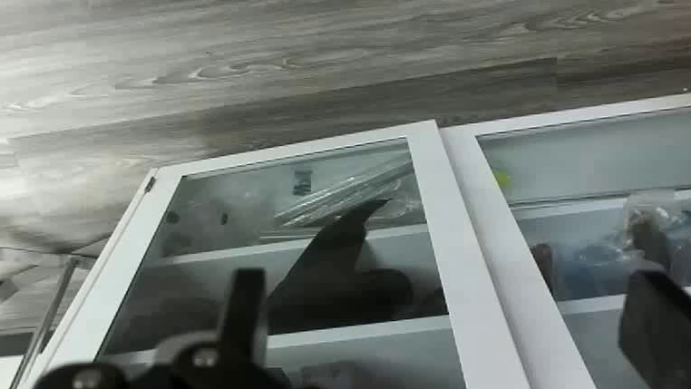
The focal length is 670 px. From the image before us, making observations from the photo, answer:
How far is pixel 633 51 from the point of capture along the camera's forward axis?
4.707 ft

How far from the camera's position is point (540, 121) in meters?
1.374

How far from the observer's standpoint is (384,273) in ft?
3.677

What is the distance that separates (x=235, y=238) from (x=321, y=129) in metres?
0.323

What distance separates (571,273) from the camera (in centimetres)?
108.9

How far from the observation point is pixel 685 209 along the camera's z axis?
1087 mm

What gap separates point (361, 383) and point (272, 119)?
0.768 m

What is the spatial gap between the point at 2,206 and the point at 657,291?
1.711 m

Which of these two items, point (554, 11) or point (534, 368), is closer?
point (534, 368)

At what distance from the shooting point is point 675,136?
1360 millimetres

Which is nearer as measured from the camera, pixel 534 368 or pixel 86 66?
pixel 534 368

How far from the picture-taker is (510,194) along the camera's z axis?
1.400m

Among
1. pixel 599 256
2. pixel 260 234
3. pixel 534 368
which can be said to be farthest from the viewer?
pixel 260 234

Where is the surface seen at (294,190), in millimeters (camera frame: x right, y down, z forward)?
(-109, -7, 1411)

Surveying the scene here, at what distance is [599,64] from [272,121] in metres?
0.715

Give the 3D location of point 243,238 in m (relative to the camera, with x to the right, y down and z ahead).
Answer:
(-0.213, 0.091, 1.375)

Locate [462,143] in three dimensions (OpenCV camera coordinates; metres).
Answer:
(0.225, -0.097, 1.302)

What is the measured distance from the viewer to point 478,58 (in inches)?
56.60

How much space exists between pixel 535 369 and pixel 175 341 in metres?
0.520

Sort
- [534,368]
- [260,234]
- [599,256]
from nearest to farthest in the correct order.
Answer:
[534,368]
[599,256]
[260,234]

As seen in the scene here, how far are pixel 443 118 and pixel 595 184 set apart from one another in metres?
0.348

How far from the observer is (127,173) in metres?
1.560

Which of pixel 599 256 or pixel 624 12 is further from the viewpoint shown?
pixel 624 12
